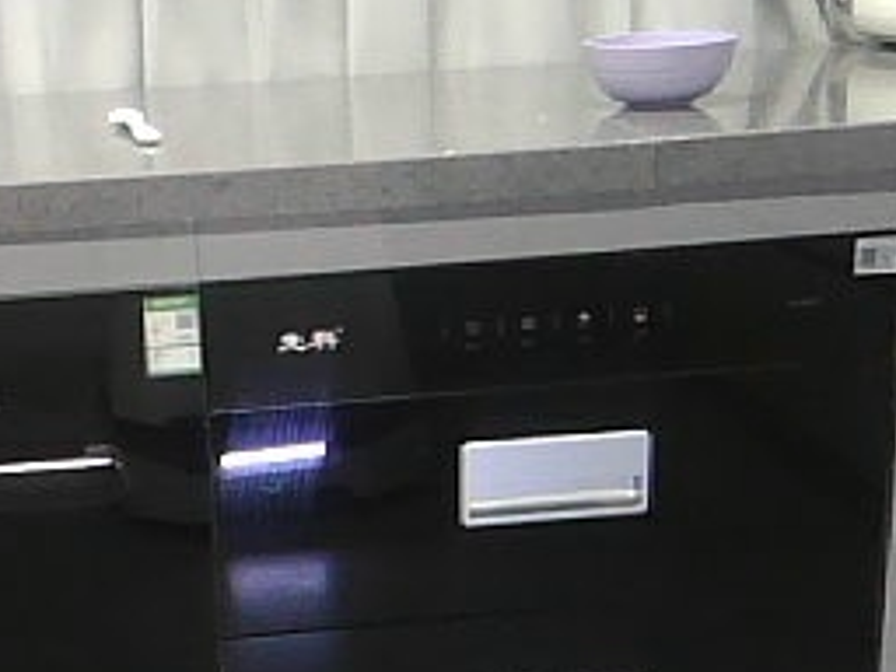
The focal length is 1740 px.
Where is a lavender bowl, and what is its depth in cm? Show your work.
Location: (656, 64)
Edge pixels: (593, 70), (726, 70)
Apparent size = 726 − 593 = 133 px
Actual size ≈ 11.8 cm
Distance = focal length × actual size / apparent size = 1740 × 11.8 / 133 = 154.4 cm
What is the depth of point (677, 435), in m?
1.465
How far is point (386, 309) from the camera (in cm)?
138.4
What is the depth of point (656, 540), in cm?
149.4
